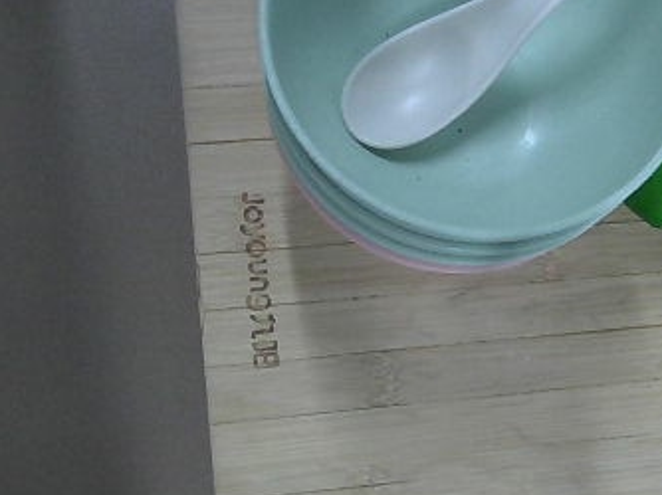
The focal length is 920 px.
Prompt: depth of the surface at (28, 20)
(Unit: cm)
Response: 39

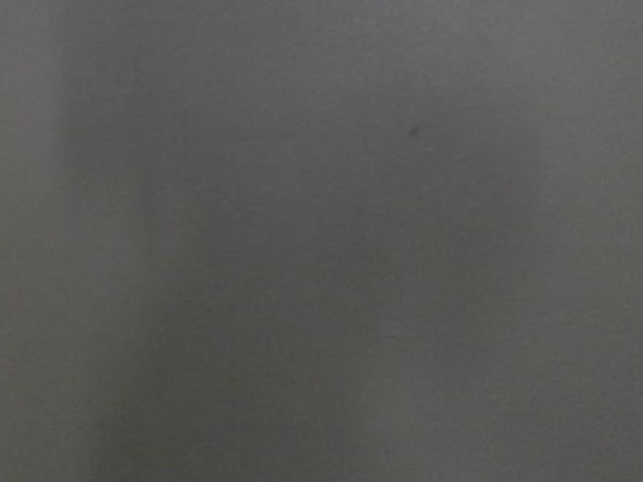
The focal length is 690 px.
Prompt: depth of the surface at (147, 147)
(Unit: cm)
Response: 33

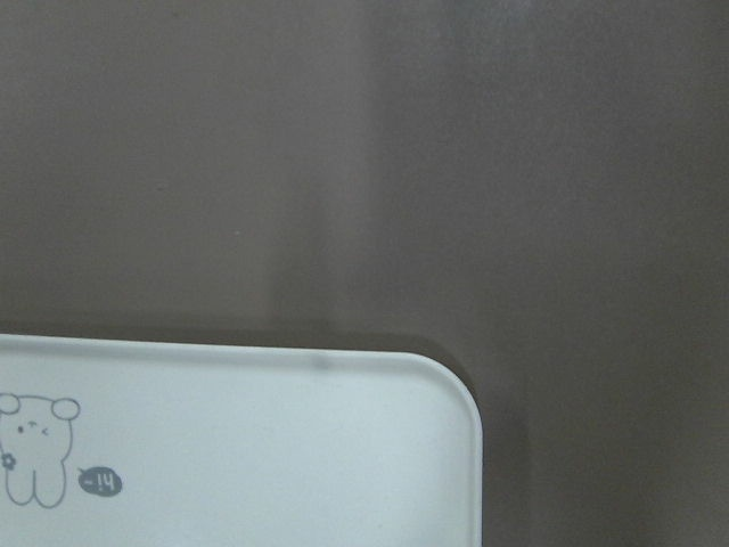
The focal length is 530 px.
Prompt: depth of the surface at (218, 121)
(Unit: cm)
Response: 28

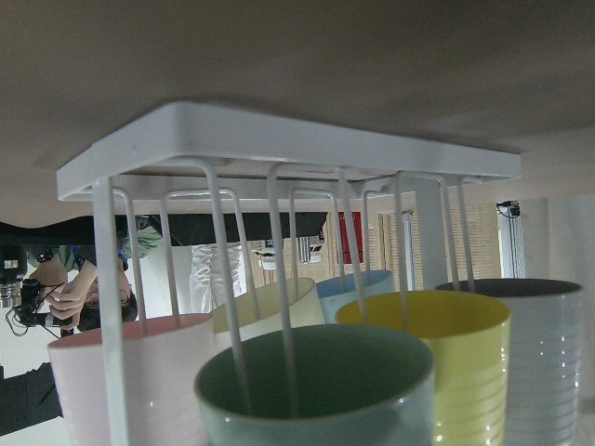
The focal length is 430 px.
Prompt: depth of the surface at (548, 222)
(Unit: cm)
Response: 138

